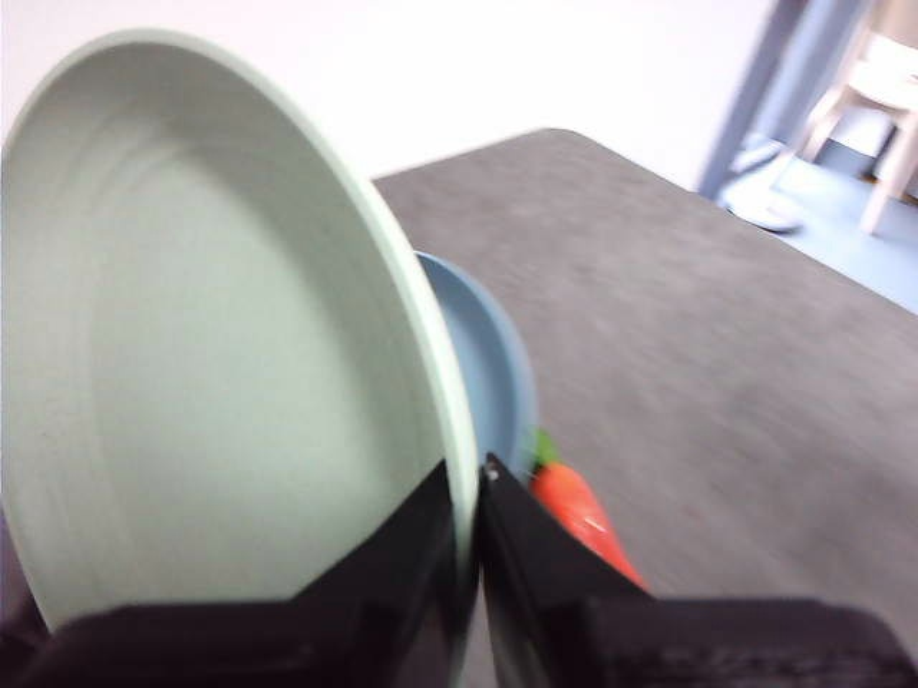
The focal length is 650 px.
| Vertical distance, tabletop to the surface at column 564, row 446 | 0.0 cm |
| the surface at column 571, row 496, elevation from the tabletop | 3.4 cm |
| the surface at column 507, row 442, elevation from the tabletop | 12.8 cm |
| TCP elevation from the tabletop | 29.3 cm |
